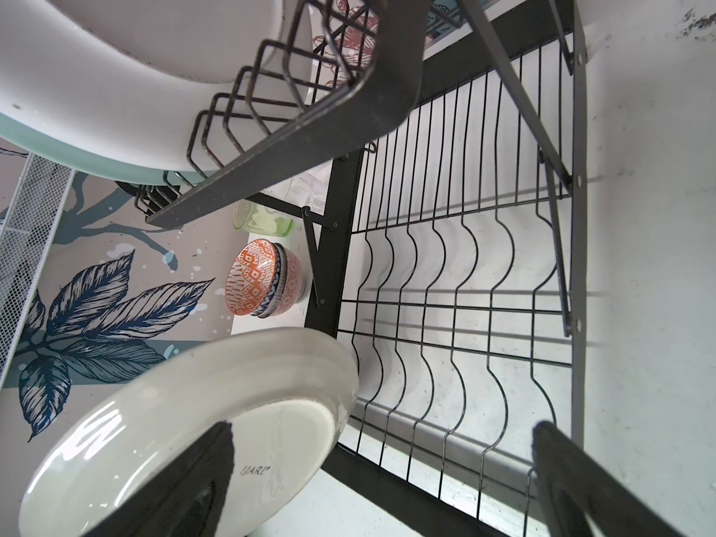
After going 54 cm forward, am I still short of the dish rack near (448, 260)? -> No
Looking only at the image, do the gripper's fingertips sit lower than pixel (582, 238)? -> Yes
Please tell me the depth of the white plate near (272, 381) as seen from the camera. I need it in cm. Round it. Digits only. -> 18
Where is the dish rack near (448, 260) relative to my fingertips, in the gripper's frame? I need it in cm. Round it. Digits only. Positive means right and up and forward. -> 7, -5, 22
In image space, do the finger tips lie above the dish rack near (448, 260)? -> No
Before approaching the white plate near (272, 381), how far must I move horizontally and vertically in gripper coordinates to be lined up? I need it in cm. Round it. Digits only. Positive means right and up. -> -6, -5
